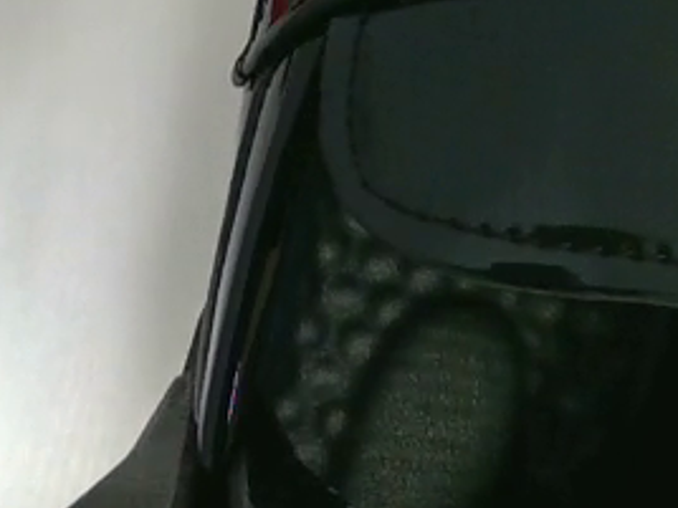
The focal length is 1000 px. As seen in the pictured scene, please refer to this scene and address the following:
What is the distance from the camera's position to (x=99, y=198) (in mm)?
312

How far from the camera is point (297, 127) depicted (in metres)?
0.105

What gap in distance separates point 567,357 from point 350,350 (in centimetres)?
3.8

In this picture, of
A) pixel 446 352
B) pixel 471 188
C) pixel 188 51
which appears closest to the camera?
pixel 471 188

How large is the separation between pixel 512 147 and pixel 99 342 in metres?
0.241

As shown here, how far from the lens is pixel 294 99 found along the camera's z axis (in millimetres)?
106

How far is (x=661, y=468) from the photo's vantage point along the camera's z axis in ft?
0.550

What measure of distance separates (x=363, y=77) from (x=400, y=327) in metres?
0.074

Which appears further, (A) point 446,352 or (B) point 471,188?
(A) point 446,352

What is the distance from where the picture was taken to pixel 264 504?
9.3cm

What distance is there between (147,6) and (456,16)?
0.228 meters

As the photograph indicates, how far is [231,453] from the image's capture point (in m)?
0.109

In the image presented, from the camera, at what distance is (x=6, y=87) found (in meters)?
0.301

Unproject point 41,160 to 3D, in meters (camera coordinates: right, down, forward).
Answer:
(-0.094, -0.030, 0.305)

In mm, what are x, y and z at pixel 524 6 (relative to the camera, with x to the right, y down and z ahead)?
(18, -24, 101)

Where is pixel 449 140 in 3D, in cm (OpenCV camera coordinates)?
(1.0, -1.1, 9.7)

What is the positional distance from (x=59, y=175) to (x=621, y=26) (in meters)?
0.237

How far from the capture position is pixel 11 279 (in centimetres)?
30.6

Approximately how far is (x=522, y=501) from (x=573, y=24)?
0.095 meters

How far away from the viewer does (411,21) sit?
102mm

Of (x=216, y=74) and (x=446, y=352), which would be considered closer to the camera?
(x=446, y=352)

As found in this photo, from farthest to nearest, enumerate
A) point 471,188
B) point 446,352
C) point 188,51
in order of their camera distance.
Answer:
1. point 188,51
2. point 446,352
3. point 471,188
